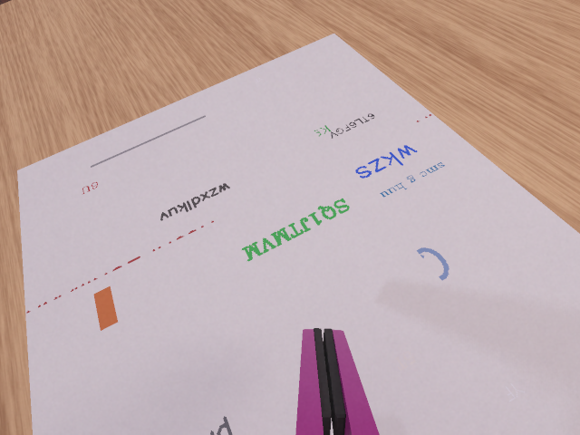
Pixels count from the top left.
nearest pick (pixel [575, 159], pixel [315, 33]): pixel [575, 159]
measured depth of pixel [200, 299] (cm): 15
pixel [387, 287] ↔ pixel [20, 379] distance (cm): 15
camera-nearest of pixel [20, 379] and pixel [554, 109]: pixel [20, 379]
measured distance pixel [200, 299] to pixel [315, 33] (cm): 19
